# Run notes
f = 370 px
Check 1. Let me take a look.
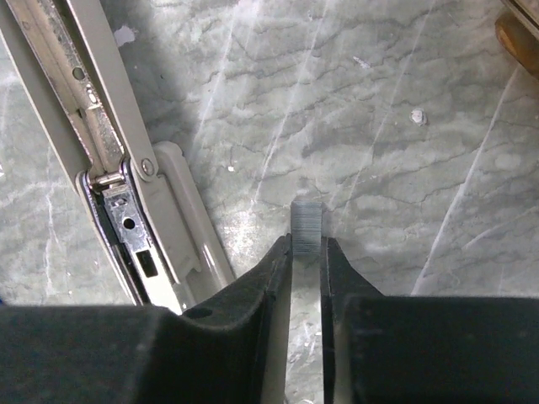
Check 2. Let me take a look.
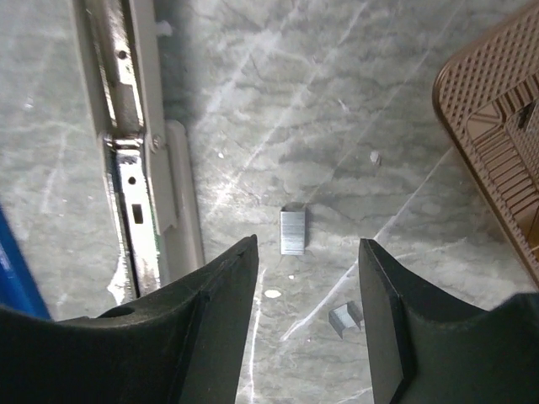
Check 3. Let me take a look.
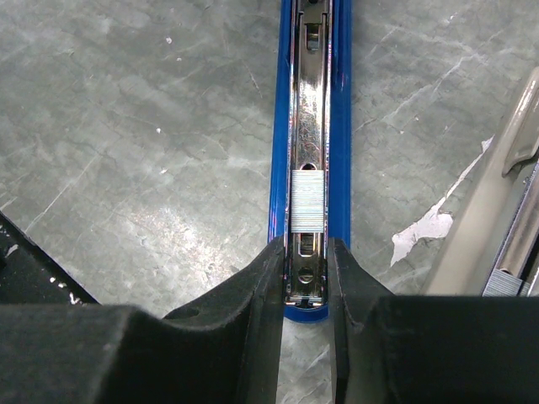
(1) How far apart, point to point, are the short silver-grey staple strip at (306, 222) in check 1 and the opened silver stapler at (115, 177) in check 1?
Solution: 7.1 cm.
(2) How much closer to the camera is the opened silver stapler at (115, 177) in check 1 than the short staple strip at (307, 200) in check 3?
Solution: 2.2 cm.
